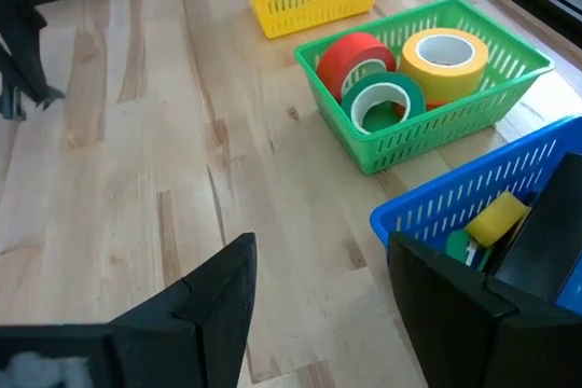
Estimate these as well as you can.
Would panning the wrist camera slightly right bring the blue basket at (433, 210) nearer the image centre? Return JSON. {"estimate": "yes"}
Which side of the image centre is crowded by the blue basket at (433, 210), left or right? Return JSON. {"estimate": "right"}
